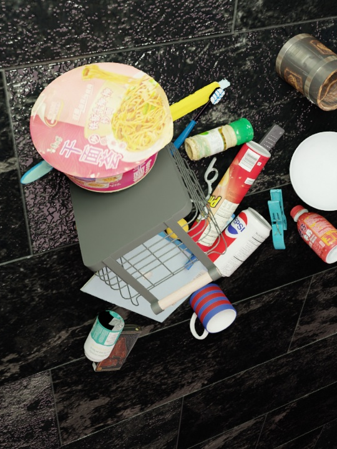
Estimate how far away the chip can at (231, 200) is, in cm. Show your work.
Edges: (260, 145), (197, 244)
True size across the view: about 20.7 cm
Size in pixels = sqrt((260 - 197)^2 + (244 - 145)^2) = 117 px
Focal length: about 570 px
Distance = focal length * true size / size in pixels = 570 * 20.7 / 117 = 100.8 cm
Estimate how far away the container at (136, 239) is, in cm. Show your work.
Edges: (161, 149), (216, 279)
True size across the view: about 20.4 cm
Size in pixels = sqrt((216 - 161)^2 + (279 - 149)^2) = 141 px
Distance = focal length * true size / size in pixels = 570 * 20.4 / 141 = 82.5 cm
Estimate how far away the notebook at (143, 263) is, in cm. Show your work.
Edges: (113, 304), (179, 240)
True size across the view: about 18.1 cm
Size in pixels = sqrt((179 - 113)^2 + (304 - 240)^2) = 92 px
Distance = focal length * true size / size in pixels = 570 * 18.1 / 92 = 112.1 cm
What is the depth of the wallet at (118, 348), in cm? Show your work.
Edges: (138, 325), (99, 371)
True size across the view: about 12.8 cm
Size in pixels = sqrt((138 - 99)^2 + (371 - 325)^2) = 60 px
Distance = focal length * true size / size in pixels = 570 * 12.8 / 60 = 121.6 cm
